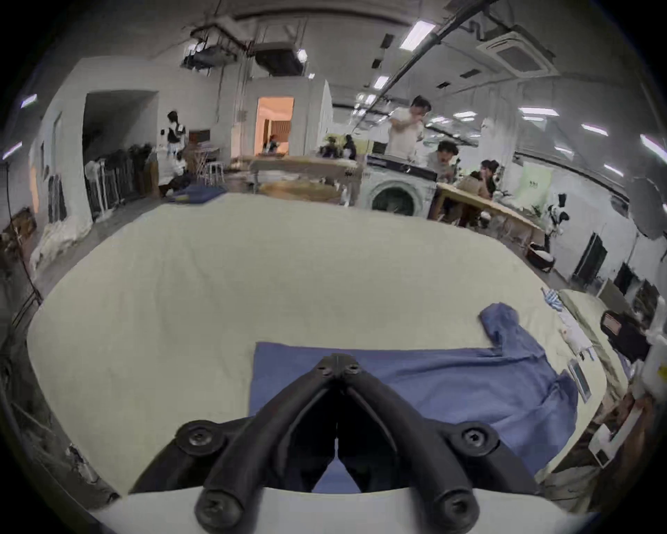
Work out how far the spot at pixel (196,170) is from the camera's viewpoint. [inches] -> 132.0
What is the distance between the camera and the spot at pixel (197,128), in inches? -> 141.8
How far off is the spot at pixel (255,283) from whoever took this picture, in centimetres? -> 38.5
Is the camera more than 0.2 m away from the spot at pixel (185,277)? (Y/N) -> Y
